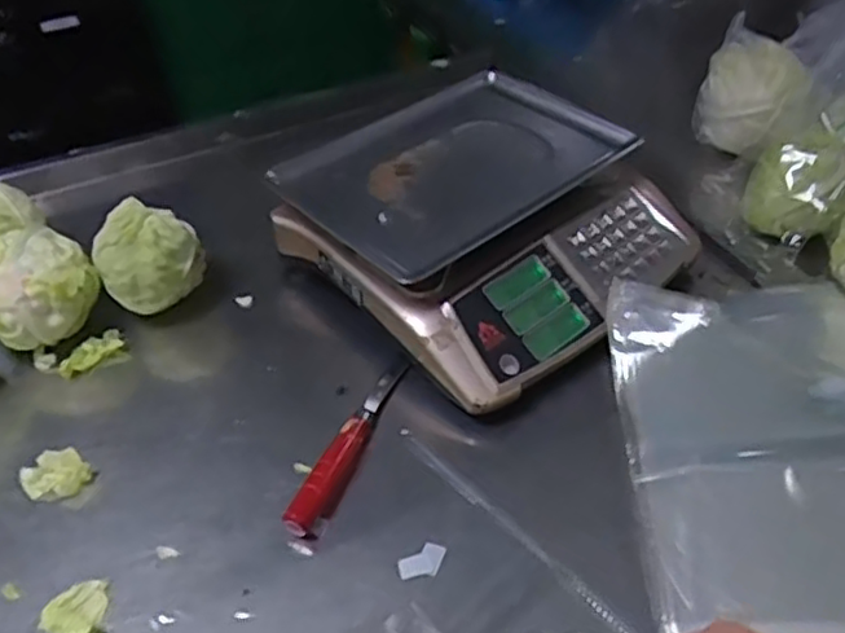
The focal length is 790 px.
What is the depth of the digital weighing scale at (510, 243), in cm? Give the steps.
Opposite edges: (362, 309), (625, 128)
Actual span: about 31.7 cm
Span in the image = sqrt((625 - 362)^2 + (309 - 128)^2) = 319 px
Distance = focal length * actual span / span in the image = 790 * 31.7 / 319 = 78.5 cm
